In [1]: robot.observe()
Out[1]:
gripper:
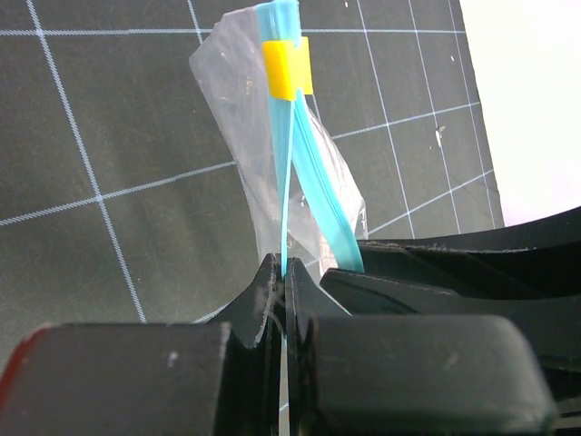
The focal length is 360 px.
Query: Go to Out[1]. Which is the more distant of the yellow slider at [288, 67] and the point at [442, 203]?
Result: point at [442, 203]
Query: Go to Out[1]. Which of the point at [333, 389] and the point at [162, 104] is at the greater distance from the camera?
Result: point at [162, 104]
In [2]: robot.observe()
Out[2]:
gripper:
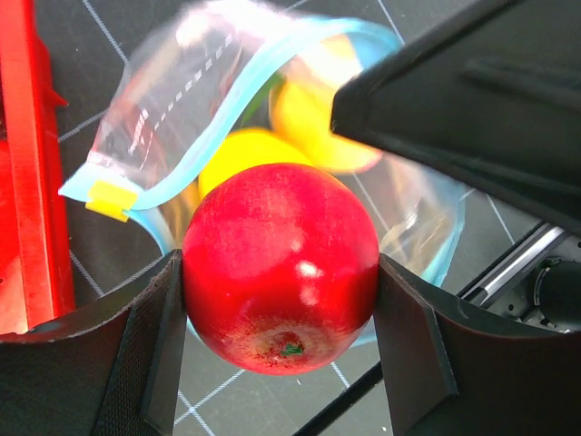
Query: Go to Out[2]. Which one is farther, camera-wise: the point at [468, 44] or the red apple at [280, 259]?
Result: red apple at [280, 259]
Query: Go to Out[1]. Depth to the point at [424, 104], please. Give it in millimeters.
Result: 465
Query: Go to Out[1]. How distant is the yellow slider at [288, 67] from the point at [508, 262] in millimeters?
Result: 101
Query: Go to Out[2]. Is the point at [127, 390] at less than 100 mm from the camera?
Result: Yes.
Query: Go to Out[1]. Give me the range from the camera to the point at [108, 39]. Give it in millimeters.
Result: 243
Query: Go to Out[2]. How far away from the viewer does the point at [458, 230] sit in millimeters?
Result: 325
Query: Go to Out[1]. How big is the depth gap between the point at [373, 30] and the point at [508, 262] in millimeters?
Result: 285
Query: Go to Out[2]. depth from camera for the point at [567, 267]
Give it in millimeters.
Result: 316
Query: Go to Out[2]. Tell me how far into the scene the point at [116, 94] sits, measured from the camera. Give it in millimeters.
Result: 249
